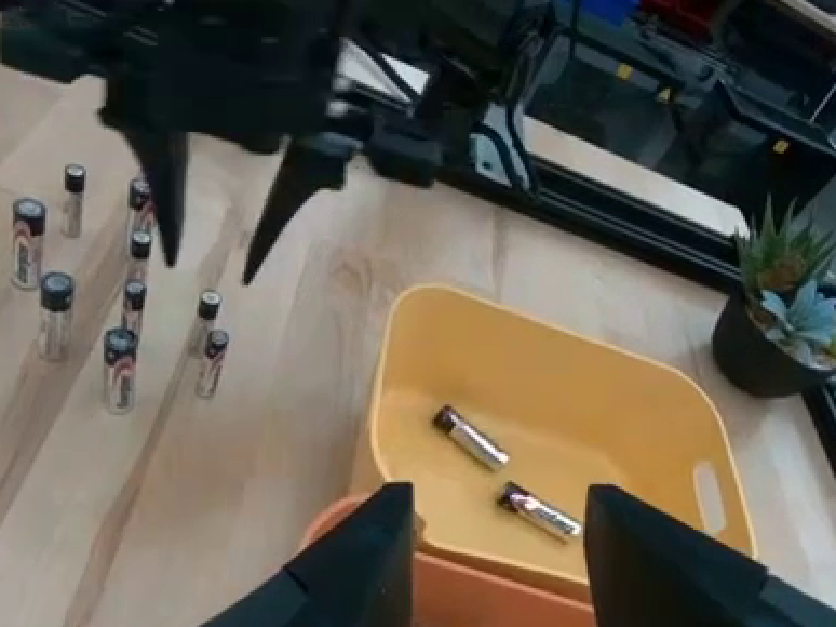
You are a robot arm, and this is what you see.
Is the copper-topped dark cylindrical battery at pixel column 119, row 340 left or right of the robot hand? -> The answer is left.
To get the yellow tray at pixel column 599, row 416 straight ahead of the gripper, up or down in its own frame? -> In the gripper frame, pointing straight at the yellow tray at pixel column 599, row 416 requires the gripper to move down.
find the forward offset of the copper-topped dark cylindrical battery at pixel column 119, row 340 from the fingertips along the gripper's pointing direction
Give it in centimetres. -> Around 20.0 centimetres forward.
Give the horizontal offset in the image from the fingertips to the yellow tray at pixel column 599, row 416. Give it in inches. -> It comes to 3.5 inches to the right.
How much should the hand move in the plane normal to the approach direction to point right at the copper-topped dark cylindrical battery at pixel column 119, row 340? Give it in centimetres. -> It's 15.2 centimetres to the left and 3.3 centimetres down in the gripper's frame.
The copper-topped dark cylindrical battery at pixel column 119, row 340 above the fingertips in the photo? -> Yes.
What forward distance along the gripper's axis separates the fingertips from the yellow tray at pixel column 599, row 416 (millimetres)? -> About 300 millimetres.
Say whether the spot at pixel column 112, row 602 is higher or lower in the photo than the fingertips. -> In the photo, the spot at pixel column 112, row 602 appears lower than the fingertips.
